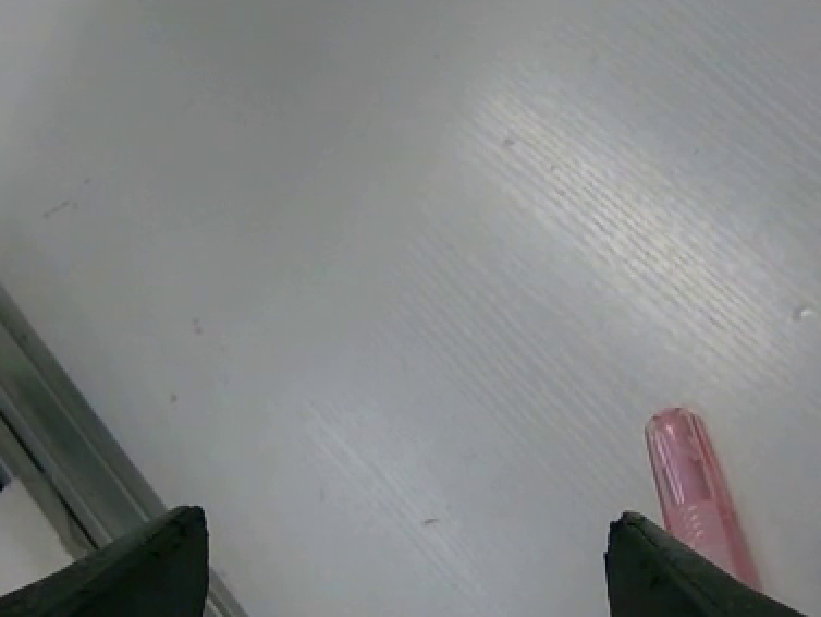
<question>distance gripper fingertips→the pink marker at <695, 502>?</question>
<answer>About 202mm.</answer>
